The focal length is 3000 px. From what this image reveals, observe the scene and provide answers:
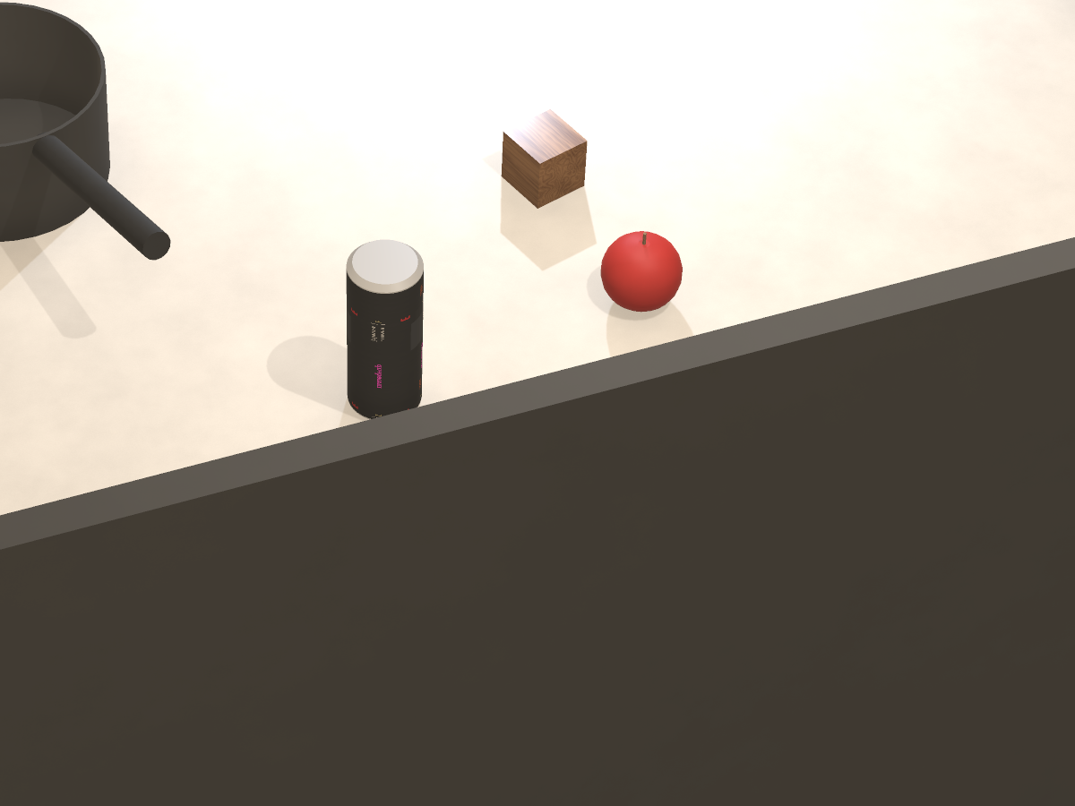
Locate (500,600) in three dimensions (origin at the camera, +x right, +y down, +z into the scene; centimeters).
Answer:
(-1.9, 9.9, 149.9)

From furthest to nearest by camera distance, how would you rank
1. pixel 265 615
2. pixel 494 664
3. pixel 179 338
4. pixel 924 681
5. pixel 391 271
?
pixel 179 338
pixel 391 271
pixel 924 681
pixel 494 664
pixel 265 615

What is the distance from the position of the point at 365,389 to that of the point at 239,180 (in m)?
0.28

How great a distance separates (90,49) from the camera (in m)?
2.27

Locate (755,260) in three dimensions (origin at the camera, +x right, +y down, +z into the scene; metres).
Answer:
(0.164, -0.108, 2.263)

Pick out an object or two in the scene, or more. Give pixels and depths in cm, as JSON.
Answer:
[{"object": "block", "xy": [544, 158], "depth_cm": 226.5}]

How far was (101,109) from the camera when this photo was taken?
2239 mm

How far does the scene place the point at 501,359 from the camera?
2.18 metres

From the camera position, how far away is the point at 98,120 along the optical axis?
2235mm

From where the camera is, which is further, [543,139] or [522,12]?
[522,12]

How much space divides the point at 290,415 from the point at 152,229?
6.55 inches

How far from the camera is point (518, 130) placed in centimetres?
228.7

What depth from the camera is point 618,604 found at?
5.050ft

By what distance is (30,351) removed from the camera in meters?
2.17

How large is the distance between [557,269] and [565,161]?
9.0cm

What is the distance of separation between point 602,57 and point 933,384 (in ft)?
3.15

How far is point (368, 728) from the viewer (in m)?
1.53

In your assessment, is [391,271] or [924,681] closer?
[924,681]
